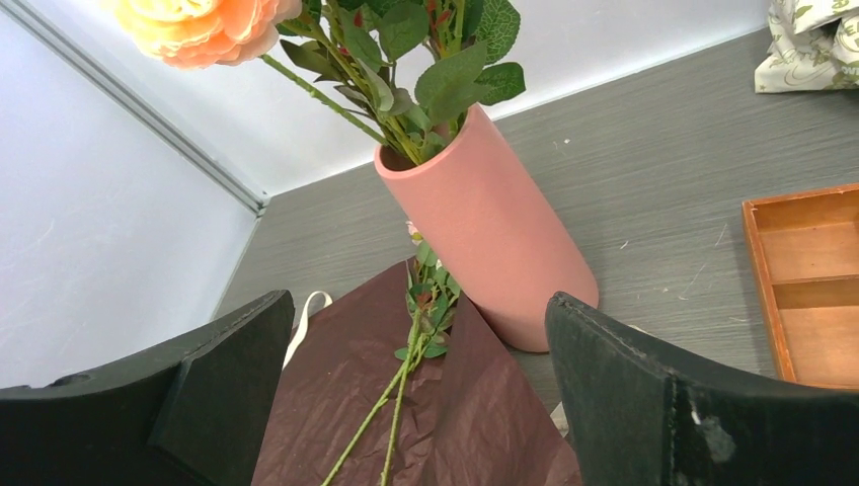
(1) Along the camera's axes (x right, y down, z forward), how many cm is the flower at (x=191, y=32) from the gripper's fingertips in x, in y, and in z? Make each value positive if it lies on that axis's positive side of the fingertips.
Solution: (-8.1, -9.6, 0.7)
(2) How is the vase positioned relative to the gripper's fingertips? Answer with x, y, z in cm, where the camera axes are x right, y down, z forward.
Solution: (3.7, -5.1, 16.4)
